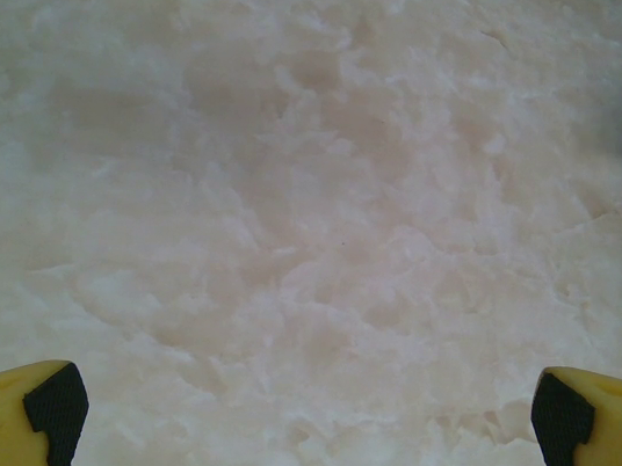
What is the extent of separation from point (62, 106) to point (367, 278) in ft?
0.709

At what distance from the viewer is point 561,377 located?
8.6 cm

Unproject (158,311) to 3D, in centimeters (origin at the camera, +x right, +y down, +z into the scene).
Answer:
(-8.6, 4.4, 25.7)

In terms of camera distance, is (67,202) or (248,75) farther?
(248,75)

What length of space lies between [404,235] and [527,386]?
0.136m

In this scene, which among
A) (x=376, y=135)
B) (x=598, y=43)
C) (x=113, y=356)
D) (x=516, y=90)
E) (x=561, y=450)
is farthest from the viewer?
(x=598, y=43)

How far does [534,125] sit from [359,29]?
16.8 cm

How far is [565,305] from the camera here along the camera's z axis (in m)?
0.347

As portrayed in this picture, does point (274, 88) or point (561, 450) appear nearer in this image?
point (561, 450)

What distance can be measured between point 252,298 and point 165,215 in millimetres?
72

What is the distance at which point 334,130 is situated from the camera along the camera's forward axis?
0.320m

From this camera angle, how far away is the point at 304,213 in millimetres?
298

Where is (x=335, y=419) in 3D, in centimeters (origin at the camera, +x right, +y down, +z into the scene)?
(1.5, 11.0, 27.4)

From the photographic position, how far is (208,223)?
0.909ft

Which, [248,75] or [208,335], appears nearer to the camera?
[208,335]

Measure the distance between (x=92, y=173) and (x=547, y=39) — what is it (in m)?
0.402

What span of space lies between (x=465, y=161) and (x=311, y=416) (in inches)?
8.53

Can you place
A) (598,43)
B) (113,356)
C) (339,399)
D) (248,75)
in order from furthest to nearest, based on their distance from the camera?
1. (598,43)
2. (248,75)
3. (339,399)
4. (113,356)

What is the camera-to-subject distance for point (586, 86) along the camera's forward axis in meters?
0.415

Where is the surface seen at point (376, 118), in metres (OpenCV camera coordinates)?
(0.048, -0.084, 0.334)

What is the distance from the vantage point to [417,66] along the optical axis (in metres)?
0.357

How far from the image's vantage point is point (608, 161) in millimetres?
400

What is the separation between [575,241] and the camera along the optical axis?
0.365 meters
